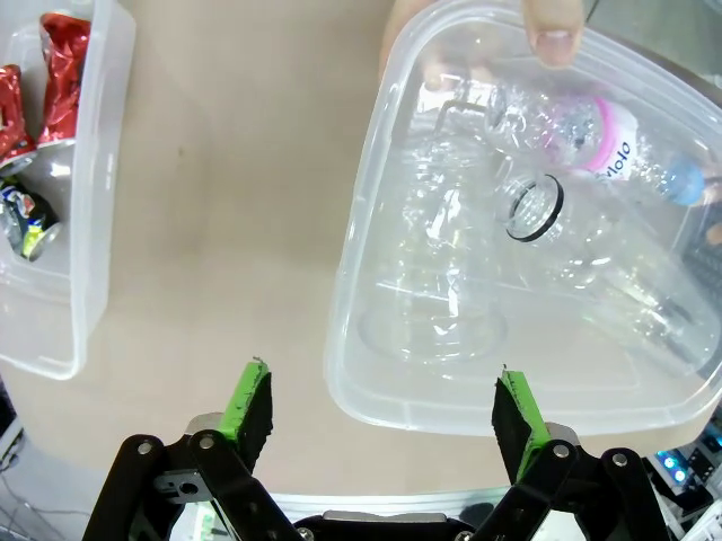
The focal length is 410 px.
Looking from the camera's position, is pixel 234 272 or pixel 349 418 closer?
pixel 234 272

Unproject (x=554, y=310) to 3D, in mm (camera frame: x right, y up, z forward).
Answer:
(191, -34, 373)

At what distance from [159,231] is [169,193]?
0.124 ft

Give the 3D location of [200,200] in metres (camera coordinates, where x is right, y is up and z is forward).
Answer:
(-0.141, 0.067, 0.336)

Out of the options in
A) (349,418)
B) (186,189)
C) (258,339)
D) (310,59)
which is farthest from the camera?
(349,418)

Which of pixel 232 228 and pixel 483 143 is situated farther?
pixel 232 228

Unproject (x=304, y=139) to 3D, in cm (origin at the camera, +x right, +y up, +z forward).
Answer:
(-4.7, 11.4, 32.4)

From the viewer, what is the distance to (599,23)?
0.293 m

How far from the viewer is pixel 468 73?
28.3 centimetres

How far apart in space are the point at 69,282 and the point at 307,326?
0.258 m

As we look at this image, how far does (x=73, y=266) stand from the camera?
0.249 m

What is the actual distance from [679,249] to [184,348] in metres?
0.547

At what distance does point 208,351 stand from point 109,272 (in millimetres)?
129

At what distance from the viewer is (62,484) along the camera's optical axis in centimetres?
164.4

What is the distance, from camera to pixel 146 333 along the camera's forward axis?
0.381 metres

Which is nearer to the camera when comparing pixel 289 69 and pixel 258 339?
pixel 289 69

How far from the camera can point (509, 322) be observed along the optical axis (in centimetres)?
36.0

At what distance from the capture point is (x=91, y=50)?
198 mm

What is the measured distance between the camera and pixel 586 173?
1.040 ft

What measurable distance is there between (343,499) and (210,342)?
0.948 ft

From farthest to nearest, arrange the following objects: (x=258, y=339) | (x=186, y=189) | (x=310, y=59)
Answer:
(x=258, y=339), (x=186, y=189), (x=310, y=59)

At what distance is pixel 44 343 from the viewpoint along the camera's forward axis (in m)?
0.307

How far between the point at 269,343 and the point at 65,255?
233 millimetres
